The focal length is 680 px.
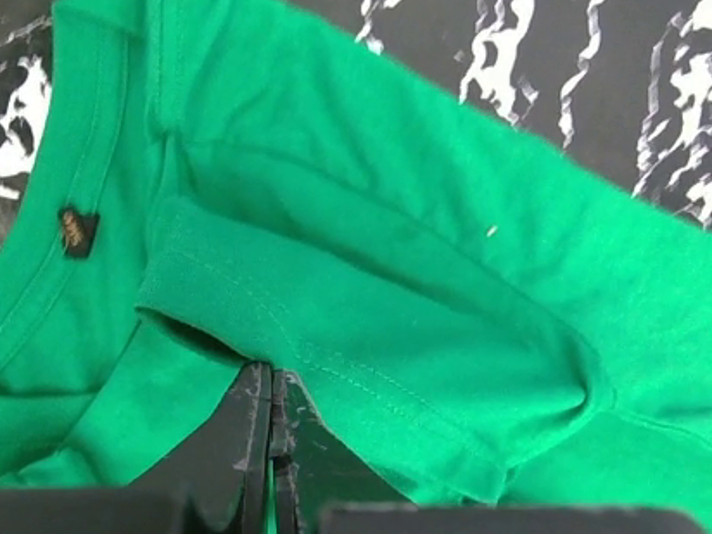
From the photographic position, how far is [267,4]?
24.7 centimetres

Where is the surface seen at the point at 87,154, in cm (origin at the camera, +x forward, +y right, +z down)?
(23.2, -9.5, -4.0)

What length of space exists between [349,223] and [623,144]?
0.459ft

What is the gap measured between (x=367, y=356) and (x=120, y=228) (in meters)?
0.102

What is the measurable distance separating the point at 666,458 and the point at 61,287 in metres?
0.281

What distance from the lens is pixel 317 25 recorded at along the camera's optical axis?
10.10 inches

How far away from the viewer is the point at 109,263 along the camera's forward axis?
0.233 meters

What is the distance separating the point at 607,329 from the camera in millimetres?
312

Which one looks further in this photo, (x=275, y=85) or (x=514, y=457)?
(x=514, y=457)

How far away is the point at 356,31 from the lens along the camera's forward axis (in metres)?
0.274

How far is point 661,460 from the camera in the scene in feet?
1.074

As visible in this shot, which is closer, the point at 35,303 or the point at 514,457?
the point at 35,303

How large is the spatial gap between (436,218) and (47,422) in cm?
16.9

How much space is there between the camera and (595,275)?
12.18 inches

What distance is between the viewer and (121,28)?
0.231 meters

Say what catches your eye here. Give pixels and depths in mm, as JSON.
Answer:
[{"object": "bright green cloth t-shirt", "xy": [419, 279], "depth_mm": 277}]

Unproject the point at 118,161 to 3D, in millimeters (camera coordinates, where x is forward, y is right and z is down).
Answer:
(234, -85, -38)
